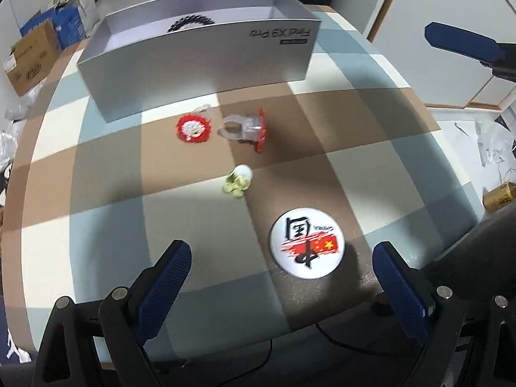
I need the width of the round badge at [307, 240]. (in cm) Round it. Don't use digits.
Four centimetres.
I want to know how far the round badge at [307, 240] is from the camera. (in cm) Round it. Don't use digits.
Twelve centimetres.
